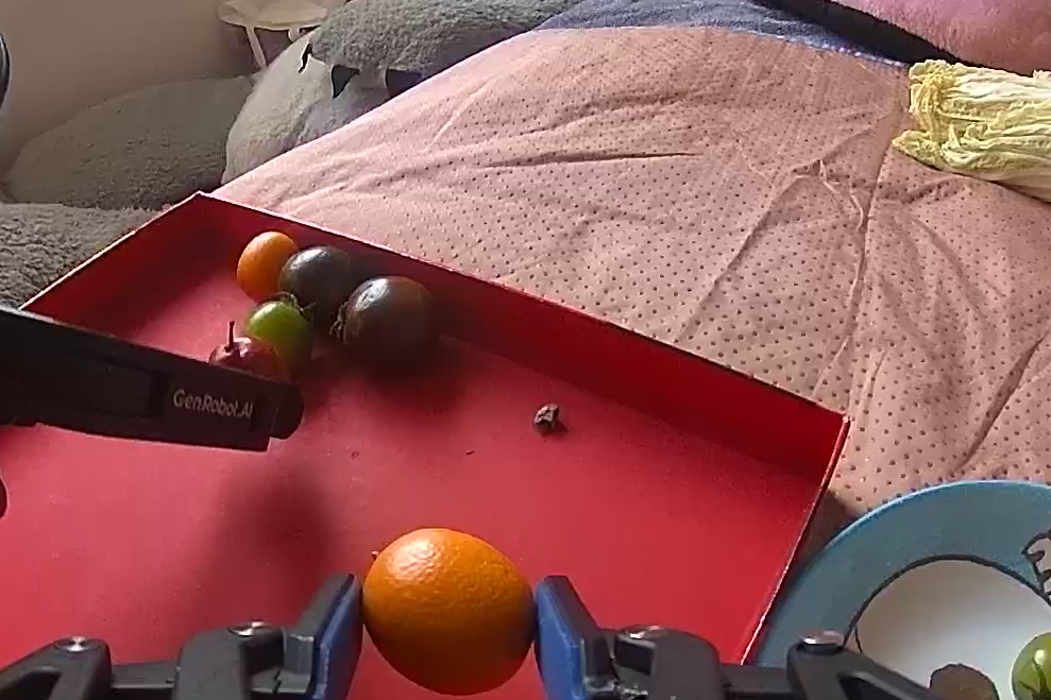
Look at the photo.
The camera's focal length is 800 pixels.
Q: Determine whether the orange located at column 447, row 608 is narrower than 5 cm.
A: yes
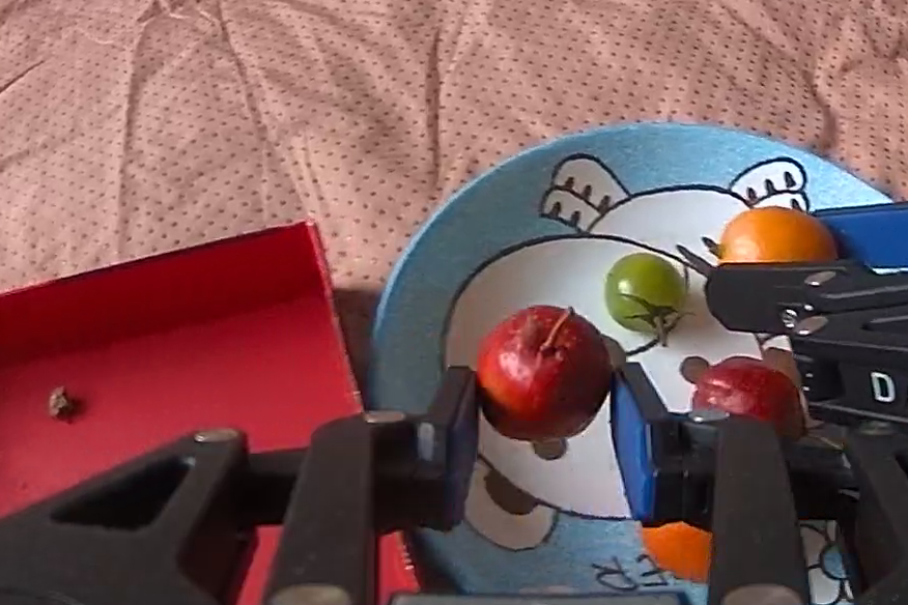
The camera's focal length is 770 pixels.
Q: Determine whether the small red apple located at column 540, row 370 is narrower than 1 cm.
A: no
